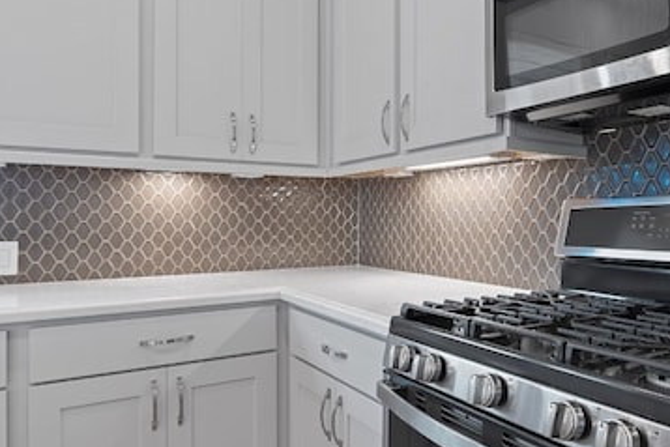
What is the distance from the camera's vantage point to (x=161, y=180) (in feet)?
8.75

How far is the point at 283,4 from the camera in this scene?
2587mm

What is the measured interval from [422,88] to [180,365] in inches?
47.5

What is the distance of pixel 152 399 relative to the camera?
208 centimetres

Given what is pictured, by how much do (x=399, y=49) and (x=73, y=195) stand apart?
137cm

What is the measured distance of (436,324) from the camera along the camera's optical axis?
53.1 inches

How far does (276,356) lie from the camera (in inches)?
89.0

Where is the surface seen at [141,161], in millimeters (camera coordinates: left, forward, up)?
(681, 2356, 221)

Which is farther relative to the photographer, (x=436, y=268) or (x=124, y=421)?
(x=436, y=268)

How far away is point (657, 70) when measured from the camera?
1.13m

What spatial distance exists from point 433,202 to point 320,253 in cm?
74

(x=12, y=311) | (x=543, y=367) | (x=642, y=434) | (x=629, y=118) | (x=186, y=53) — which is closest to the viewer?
(x=642, y=434)

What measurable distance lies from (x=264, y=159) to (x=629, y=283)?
1541 mm

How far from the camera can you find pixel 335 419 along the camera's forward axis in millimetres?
1838

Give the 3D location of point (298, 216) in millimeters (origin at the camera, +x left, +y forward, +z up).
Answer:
(157, 2938, 33)

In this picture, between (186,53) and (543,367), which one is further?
(186,53)

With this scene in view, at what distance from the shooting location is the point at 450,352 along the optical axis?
47.5 inches

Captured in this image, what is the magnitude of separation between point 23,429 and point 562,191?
5.73ft

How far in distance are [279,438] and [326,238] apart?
1035mm

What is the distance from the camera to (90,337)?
6.57 feet

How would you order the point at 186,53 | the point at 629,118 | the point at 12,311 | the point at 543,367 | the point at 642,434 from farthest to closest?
the point at 186,53 > the point at 12,311 > the point at 629,118 > the point at 543,367 > the point at 642,434

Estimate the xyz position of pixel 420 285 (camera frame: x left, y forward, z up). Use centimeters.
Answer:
(-32, 224, -23)

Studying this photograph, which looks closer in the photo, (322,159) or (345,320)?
(345,320)
